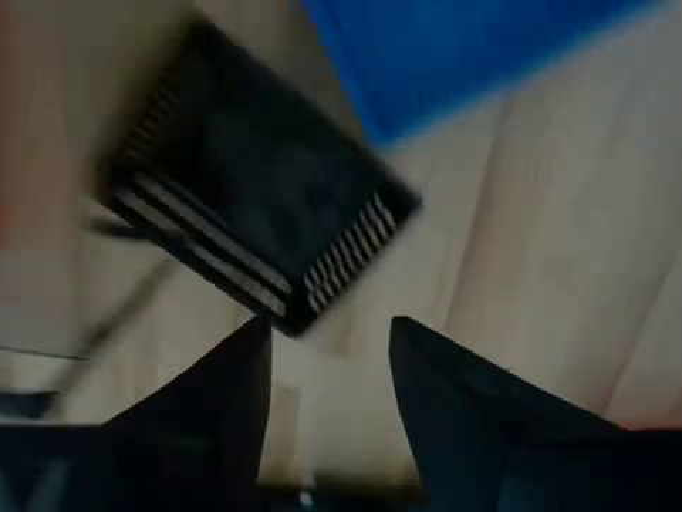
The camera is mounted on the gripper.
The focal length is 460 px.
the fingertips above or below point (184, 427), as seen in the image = Above.
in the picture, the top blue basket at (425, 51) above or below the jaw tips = Above.
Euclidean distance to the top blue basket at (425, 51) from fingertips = 8.6 in.
